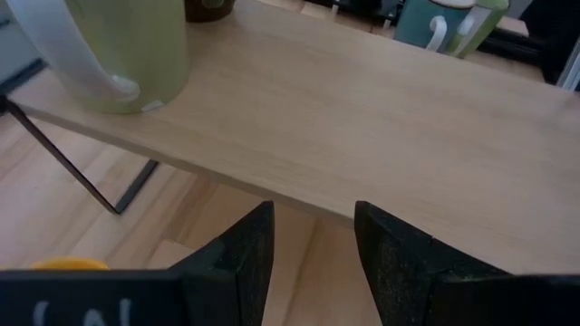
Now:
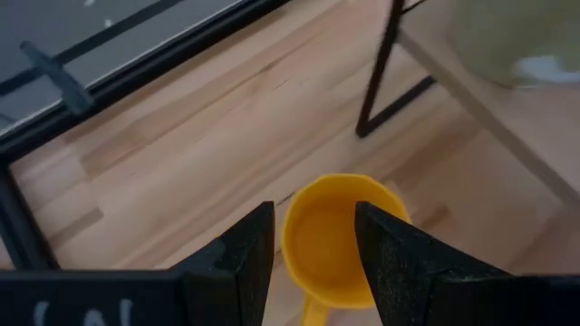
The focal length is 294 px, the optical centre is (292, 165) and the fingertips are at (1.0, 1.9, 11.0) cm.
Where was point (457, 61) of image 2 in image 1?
[80, 112]
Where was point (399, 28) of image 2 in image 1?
[12, 101]
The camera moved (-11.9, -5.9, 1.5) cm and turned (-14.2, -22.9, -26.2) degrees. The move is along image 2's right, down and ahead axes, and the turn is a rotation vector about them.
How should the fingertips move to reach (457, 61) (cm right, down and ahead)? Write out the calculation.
Match in image 1: (80, 112)
Lens distortion: small
With the camera's turn undone = (80, 112) rotated by (14.2, 22.9, 26.2) degrees = (265, -12)
Disparity in x = 265 - 457 = -192 px
Pixels from centre = 265 - 292 = -27 px
Depth = (focal length · move right - pixels from centre · move ahead) / disparity = (294 · (-11.9) - (-27) · 1.5) / (-192) = (-3498.6 - (-40.5)) / (-192) = -3458.1 / (-192) = 18.0 cm
Right of the camera ≈ 10.2 cm
Down from the camera ≈ -6.5 cm
Offset = (right, down, depth) - fingertips = (10.2, -6.5, 18.0) - (1.0, 1.9, 11.0) = (9.2, -8.4, 7.0) cm
Between the fingers? no
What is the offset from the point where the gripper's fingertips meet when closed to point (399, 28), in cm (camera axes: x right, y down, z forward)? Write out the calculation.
Match in image 1: (12, 101)
Lens distortion: small
With the camera's turn undone = (12, 101) rotated by (14.2, 22.9, 26.2) degrees = (220, -39)
Disparity in x = 220 - 399 = -179 px
Pixels from centre = 220 - 292 = -72 px
Depth = (focal length · move right - pixels from centre · move ahead) / disparity = (294 · (-11.9) - (-72) · 1.5) / (-179) = (-3498.6 - (-108)) / (-179) = -3390.6 / (-179) = 18.9 cm
Right of the camera = (x - centre x) · depth / focal length = (399 - 292) · 18.9 / 294 = 6.9 cm
Down from the camera = (y - centre y) · depth / focal length = (28 - 165) · 18.9 / 294 = -8.8 cm
Offset = (right, down, depth) - fingertips = (6.9, -8.8, 18.9) - (1.0, 1.9, 11.0) = (5.9, -10.7, 7.9) cm
Between the fingers? no
